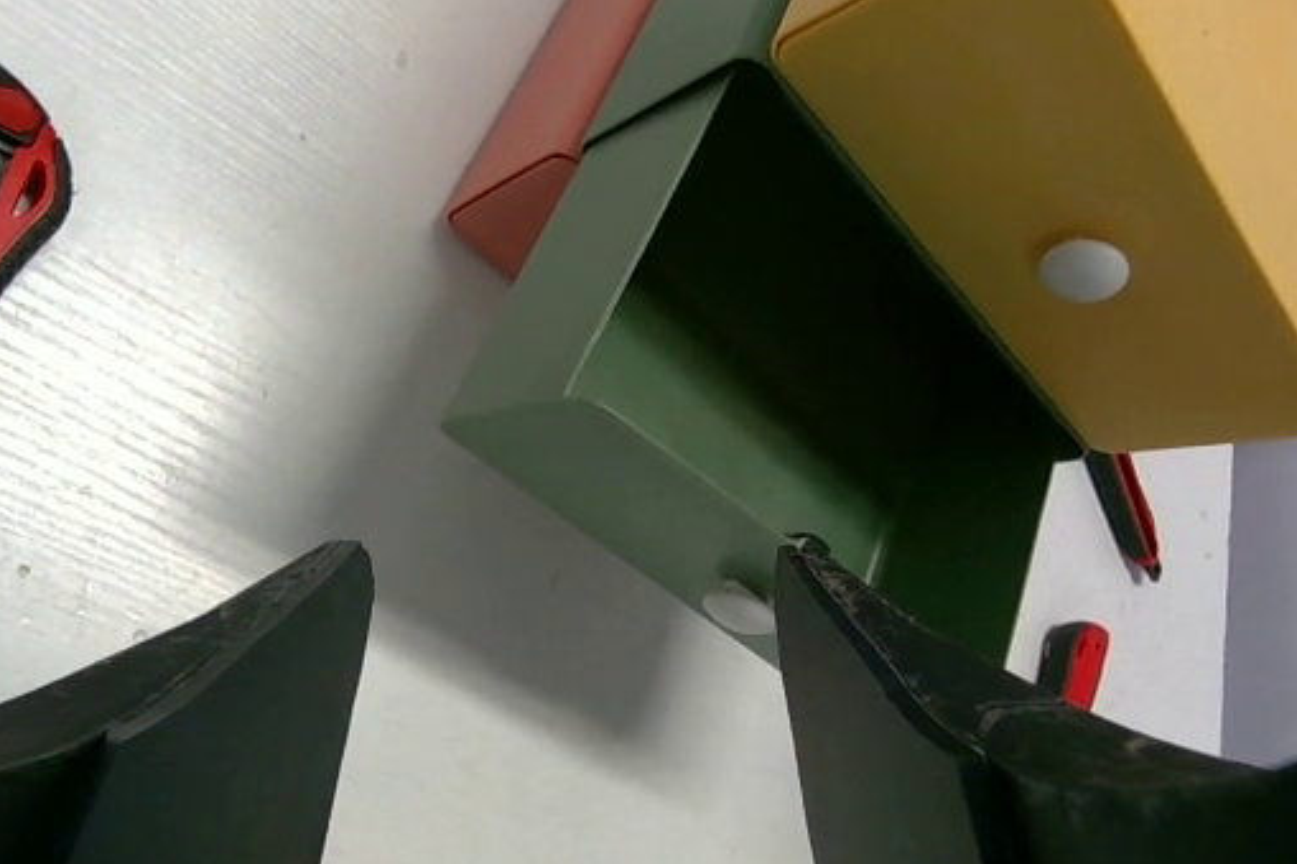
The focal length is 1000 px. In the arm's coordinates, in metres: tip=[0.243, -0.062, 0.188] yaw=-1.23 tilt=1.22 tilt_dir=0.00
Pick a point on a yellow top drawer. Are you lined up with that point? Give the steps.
Yellow top drawer: pixel (1058, 36)
Spot straight below the gripper: (158, 609)
Gap right in the picture: about 0.099 m
Gap up in the picture: about 0.115 m
Picture right, in the arm's axes = (cos(yaw), sin(yaw)) = (cos(-1.23), sin(-1.23)) = (0.334, -0.942)
Picture up, in the arm's axes = (-sin(yaw), cos(yaw)) = (0.942, 0.334)
Move = gap right * picture right + gap up * picture up = 0.099 * (0.334, -0.942) + 0.115 * (0.942, 0.334) = (0.141, -0.055) m
New position = tip + move = (0.243, -0.062) + (0.141, -0.055) = (0.384, -0.117) m
Distance to move = sqrt(0.141^2 + (-0.055)^2) = 0.151 m
Lined up (within 0.02 m)? 0.151 >= 0.02, so no
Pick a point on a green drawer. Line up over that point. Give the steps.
Green drawer: pixel (730, 363)
Spot straight below the gripper: (158, 609)
Gap right in the picture: about 0.145 m
Gap up in the picture: about 0.083 m
Picture right, in the arm's axes = (cos(yaw), sin(yaw)) = (cos(-1.23), sin(-1.23)) = (0.334, -0.942)
Picture up, in the arm's axes = (-sin(yaw), cos(yaw)) = (0.942, 0.334)
Move = gap right * picture right + gap up * picture up = 0.145 * (0.334, -0.942) + 0.083 * (0.942, 0.334) = (0.127, -0.109) m
New position = tip + move = (0.243, -0.062) + (0.127, -0.109) = (0.370, -0.171) m
Distance to move = sqrt(0.127^2 + (-0.109)^2) = 0.167 m
Lined up before the move (within 0.02 m)? 0.167 >= 0.02, so no
